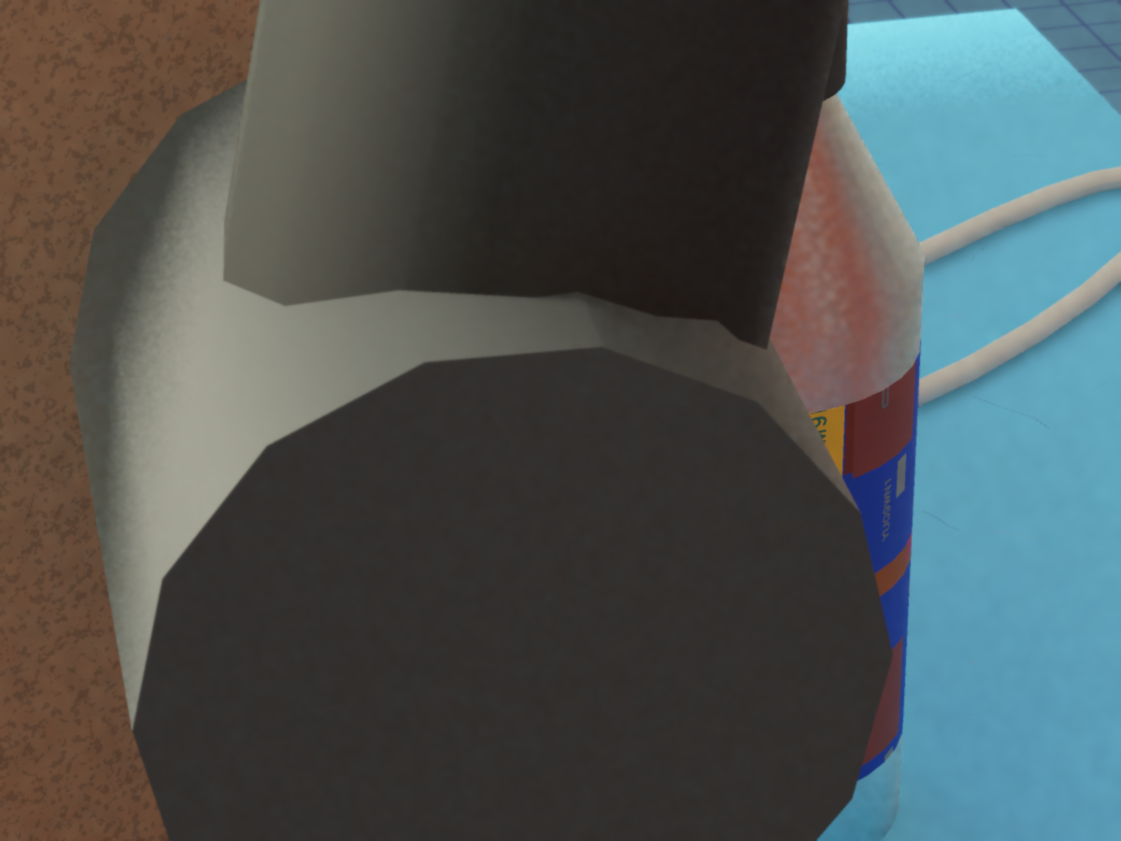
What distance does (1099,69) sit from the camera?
2.666 meters

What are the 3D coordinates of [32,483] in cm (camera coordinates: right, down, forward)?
(-6.1, 0.7, 47.2)

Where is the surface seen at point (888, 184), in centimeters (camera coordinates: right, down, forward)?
(7.1, -5.1, 89.5)

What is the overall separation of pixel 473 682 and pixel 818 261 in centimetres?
23.6

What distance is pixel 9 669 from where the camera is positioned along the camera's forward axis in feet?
1.575

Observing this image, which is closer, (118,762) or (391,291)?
(391,291)

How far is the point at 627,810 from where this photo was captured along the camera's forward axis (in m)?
0.391

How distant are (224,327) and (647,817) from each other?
61mm

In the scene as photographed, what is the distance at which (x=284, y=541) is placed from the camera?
0.371 meters

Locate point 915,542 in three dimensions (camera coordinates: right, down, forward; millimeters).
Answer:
(65, 22, 751)

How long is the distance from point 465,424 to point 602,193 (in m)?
0.025

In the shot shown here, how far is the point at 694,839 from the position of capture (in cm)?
39.3

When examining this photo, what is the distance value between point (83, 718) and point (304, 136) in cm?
12.9

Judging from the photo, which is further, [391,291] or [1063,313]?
[1063,313]

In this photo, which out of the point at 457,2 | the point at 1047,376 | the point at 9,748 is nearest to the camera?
the point at 457,2

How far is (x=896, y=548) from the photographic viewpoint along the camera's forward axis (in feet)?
2.093

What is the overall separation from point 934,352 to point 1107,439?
0.158 feet

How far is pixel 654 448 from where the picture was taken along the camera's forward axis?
373 mm

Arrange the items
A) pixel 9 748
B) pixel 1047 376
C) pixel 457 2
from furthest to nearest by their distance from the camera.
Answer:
pixel 1047 376, pixel 9 748, pixel 457 2

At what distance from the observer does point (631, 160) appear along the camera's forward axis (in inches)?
14.70

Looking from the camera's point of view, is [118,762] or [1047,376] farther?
[1047,376]

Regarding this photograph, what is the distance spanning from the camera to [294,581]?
37.3 centimetres

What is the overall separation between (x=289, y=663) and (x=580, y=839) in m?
0.035
